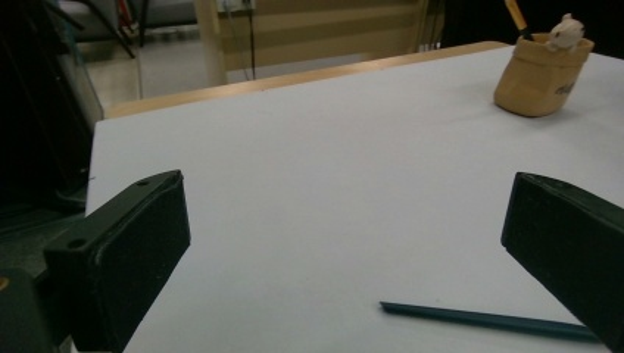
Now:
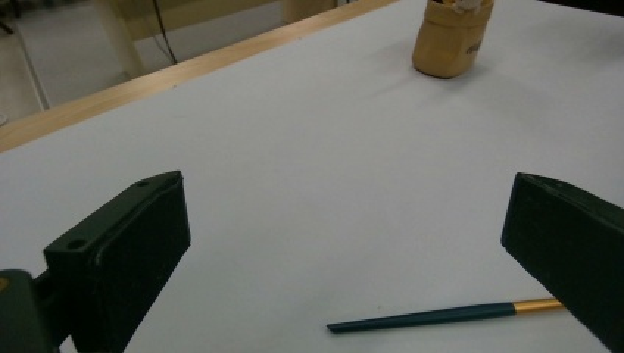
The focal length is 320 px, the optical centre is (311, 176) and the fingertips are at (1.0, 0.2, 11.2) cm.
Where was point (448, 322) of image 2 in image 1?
[516, 331]
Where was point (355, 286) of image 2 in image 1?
[413, 275]
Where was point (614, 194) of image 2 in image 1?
out of view
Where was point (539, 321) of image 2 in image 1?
out of view
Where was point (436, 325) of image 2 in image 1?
[502, 332]
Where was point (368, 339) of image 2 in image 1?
[424, 327]
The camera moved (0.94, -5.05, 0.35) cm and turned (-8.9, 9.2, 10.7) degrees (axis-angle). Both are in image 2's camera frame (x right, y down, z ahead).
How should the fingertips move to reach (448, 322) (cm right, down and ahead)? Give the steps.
In image 1: (516, 331)
Lens distortion: small
Corrected for the turn = (516, 331) rotated by (8.9, -9.2, -10.7) degrees = (459, 233)
Disparity in y = 233 - 322 = -89 px
Pixels from centre = 233 - 176 = 57 px
Depth = (focal length × move down - pixels from centre × move ahead) / disparity = (320 × (-5.05) - 57 × 0.35) / (-89) = (-1616 - 19.95) / (-89) = -1635.95 / (-89) = 18.4 cm
Right of the camera = (x - centre x) × depth / focal length = (448 - 311) × 18.4 / 320 = 7.9 cm
Down from the camera = (y - centre y) × depth / focal length = (322 - 176) × 18.4 / 320 = 8.4 cm
From the fingertips = (right, down, depth) - fingertips = (7.9, 8.4, 18.4) - (1.0, 0.2, 11.2) = (6.9, 8.2, 7.2) cm
Between the fingers? no
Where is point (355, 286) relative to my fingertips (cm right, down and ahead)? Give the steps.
In image 1: (413, 275)
Lens distortion: small
Corrected for the turn = (413, 275) rotated by (8.9, -9.2, -10.7) degrees = (368, 206)
Disparity in y = 206 - 286 = -80 px
Pixels from centre = 206 - 176 = 30 px
Depth = (focal length × move down - pixels from centre × move ahead) / disparity = (320 × (-5.05) - 30 × 0.35) / (-80) = (-1616 - 10.5) / (-80) = -1626.5 / (-80) = 20.3 cm
Right of the camera = (x - centre x) × depth / focal length = (355 - 311) × 20.3 / 320 = 2.8 cm
Down from the camera = (y - centre y) × depth / focal length = (286 - 176) × 20.3 / 320 = 7.0 cm
From the fingertips = (right, down, depth) - fingertips = (2.8, 7.0, 20.3) - (1.0, 0.2, 11.2) = (1.8, 6.8, 9.1) cm
Between the fingers? no
